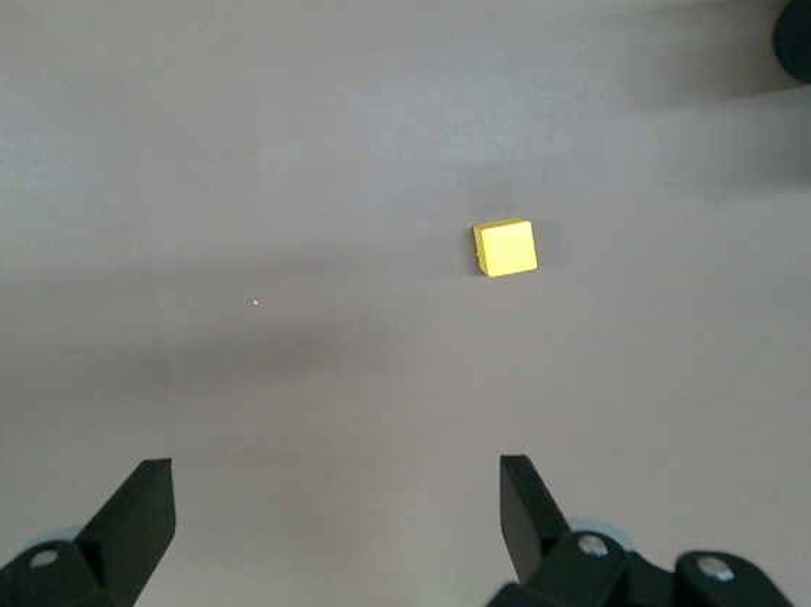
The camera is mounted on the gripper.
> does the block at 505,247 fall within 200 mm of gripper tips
No
